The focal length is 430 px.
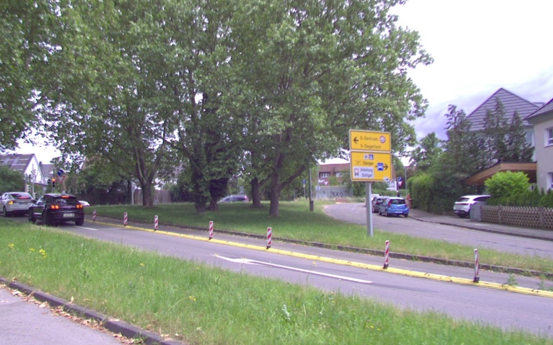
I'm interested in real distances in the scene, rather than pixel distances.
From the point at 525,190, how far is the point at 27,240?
25.2 m

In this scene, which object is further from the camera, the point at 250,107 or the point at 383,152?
the point at 250,107

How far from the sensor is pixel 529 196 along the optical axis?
25.3 m

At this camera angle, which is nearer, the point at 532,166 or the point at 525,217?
the point at 525,217

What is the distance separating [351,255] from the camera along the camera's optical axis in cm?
1323

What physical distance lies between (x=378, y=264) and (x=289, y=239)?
570cm

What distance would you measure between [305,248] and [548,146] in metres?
23.2

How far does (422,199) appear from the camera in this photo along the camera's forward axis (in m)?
40.4

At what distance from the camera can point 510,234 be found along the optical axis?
74.4ft

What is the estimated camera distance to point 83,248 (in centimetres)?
995

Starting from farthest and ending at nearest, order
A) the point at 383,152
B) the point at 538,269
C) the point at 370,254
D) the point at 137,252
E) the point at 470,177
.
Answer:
the point at 470,177 > the point at 383,152 > the point at 370,254 > the point at 538,269 > the point at 137,252

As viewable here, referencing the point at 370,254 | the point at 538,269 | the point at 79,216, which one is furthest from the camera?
the point at 79,216

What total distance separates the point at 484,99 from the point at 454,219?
50.8 feet

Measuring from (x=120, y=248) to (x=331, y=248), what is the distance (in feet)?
23.7

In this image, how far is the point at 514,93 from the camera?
40.7m

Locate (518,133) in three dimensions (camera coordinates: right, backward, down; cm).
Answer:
(1814, -3512, -286)

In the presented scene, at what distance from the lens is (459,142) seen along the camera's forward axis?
35978 millimetres

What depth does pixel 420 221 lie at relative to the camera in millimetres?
31282

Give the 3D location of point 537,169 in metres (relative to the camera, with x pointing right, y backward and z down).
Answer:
(17.29, -31.15, -0.15)

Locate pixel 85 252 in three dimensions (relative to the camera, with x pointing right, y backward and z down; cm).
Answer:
(-422, -889, 173)

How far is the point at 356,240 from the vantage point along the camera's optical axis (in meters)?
14.6

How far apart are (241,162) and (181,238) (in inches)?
238

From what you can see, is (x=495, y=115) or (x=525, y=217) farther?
(x=495, y=115)
